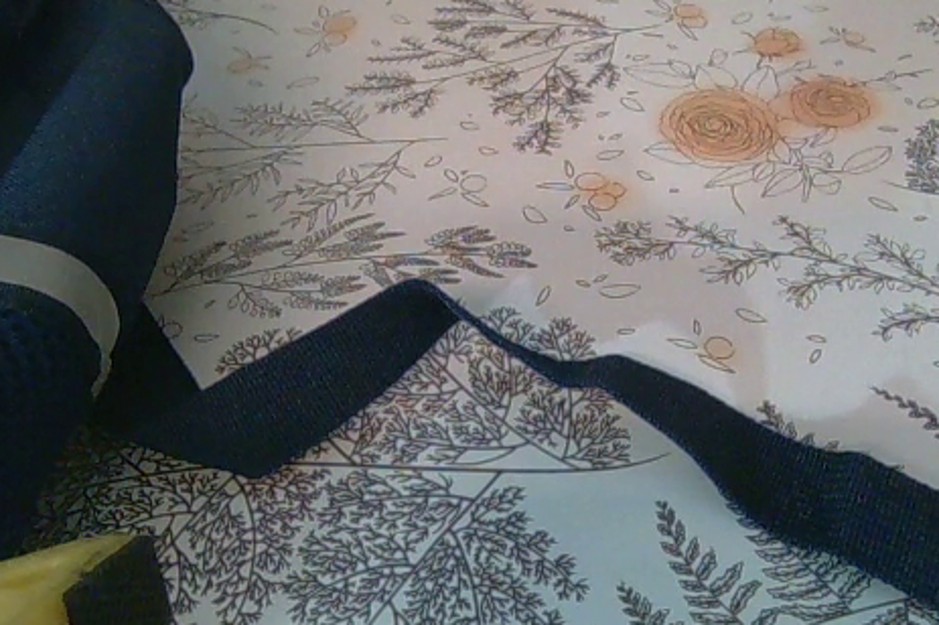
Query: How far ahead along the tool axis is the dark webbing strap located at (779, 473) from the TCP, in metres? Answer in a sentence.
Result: The dark webbing strap located at (779, 473) lies ahead of the gripper tips, along the gripper axis, by 0.072 m.
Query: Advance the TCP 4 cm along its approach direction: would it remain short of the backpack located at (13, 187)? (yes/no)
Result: Yes.
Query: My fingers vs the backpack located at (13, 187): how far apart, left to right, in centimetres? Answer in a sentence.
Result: To line the gripper up with the backpack located at (13, 187), it needs to move 10.8 cm to the left.
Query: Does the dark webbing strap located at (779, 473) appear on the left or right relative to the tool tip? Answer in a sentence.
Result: Measured against the claw, the dark webbing strap located at (779, 473) lies right.
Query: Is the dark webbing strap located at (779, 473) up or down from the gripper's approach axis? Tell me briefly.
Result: Go down.
